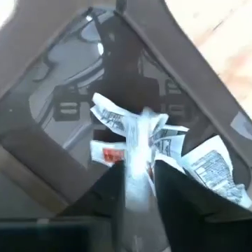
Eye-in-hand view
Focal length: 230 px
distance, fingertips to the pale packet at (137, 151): 1.7 cm
